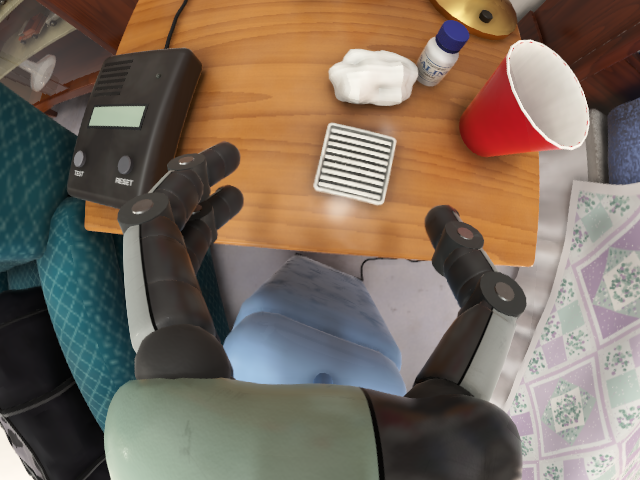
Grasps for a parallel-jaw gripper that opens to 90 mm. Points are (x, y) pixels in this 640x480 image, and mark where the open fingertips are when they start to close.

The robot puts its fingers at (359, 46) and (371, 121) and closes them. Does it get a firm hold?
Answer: Yes

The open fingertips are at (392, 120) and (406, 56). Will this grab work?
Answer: No

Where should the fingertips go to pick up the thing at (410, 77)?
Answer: [[371, 47], [371, 120]]

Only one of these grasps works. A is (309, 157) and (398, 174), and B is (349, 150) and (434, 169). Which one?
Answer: A

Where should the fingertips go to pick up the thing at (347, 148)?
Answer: [[309, 155], [398, 176]]

